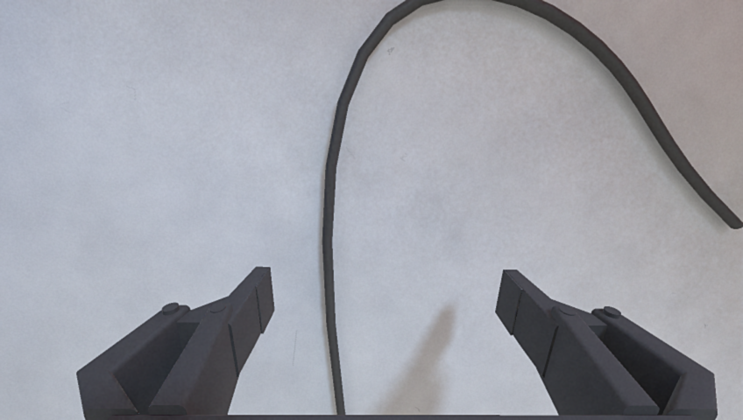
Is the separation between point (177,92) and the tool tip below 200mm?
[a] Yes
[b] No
a
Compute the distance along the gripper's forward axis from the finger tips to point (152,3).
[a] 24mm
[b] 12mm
a
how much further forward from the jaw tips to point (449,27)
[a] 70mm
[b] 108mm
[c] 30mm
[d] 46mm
c
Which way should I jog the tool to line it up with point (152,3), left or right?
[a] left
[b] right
a
